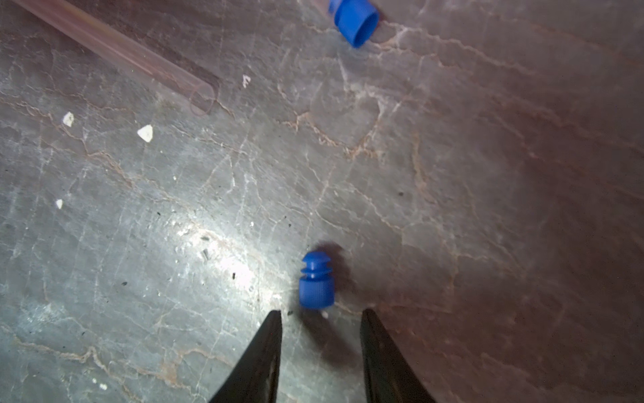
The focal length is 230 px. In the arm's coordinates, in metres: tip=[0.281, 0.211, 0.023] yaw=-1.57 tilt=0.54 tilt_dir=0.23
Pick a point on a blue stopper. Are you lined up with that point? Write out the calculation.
Blue stopper: at (316, 287)
Spot straight below the gripper: (324, 314)
Gap right in the image: about -0.001 m
Gap up in the image: about 0.016 m
Image right, in the arm's axes = (cos(yaw), sin(yaw)) = (cos(-1.57), sin(-1.57)) = (0.001, -1.000)
Image up, in the arm's axes = (-sin(yaw), cos(yaw)) = (1.000, 0.001)
Move = gap right * image right + gap up * image up = -0.001 * (0.001, -1.000) + 0.016 * (1.000, 0.001) = (0.016, 0.001) m
New position = tip + move = (0.281, 0.211) + (0.016, 0.001) = (0.297, 0.212) m
Length of the move = sqrt(0.016^2 + 0.001^2) = 0.016 m
Lined up (within 0.02 m)? 0.016 < 0.02, so yes
